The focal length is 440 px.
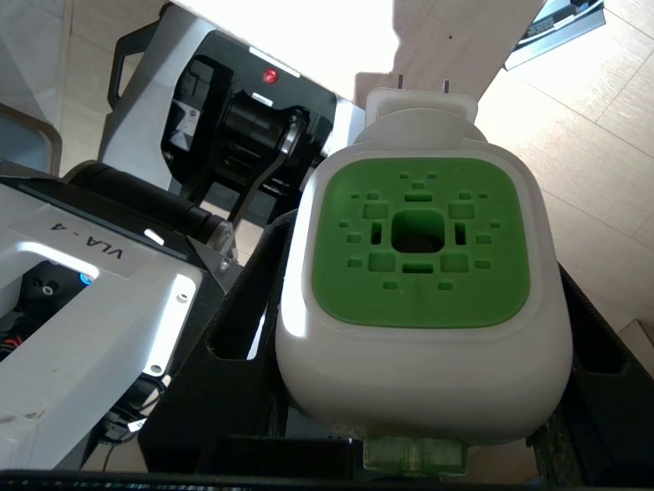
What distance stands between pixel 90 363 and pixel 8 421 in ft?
0.177

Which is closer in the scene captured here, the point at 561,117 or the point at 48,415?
the point at 48,415

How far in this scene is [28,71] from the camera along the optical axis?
3.775ft

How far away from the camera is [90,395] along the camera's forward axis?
315mm

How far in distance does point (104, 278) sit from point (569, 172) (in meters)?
1.056

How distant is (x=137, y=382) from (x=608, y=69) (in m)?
1.056

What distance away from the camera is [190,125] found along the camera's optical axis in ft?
3.072

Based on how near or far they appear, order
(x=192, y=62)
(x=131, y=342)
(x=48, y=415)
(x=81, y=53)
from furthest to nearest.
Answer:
(x=81, y=53) → (x=192, y=62) → (x=131, y=342) → (x=48, y=415)

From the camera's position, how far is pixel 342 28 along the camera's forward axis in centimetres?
30.3

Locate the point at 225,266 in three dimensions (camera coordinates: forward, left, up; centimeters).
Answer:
(42.9, 9.6, -2.1)

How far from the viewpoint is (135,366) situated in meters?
0.403

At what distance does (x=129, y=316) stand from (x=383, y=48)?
0.883 ft

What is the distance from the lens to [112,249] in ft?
1.275

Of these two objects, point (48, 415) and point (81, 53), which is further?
point (81, 53)

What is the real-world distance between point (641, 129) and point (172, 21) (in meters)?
1.026

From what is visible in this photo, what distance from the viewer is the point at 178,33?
0.816 metres

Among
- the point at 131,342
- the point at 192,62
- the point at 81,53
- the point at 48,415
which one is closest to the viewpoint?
the point at 48,415

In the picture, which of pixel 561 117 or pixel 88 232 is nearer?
pixel 88 232

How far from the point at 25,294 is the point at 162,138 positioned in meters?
0.551

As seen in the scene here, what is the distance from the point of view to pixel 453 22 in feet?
0.944

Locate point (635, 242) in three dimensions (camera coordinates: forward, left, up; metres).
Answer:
(1.110, -0.834, 0.008)

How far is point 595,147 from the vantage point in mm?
997

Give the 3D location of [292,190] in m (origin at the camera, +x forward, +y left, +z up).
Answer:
(1.016, 0.076, 0.125)
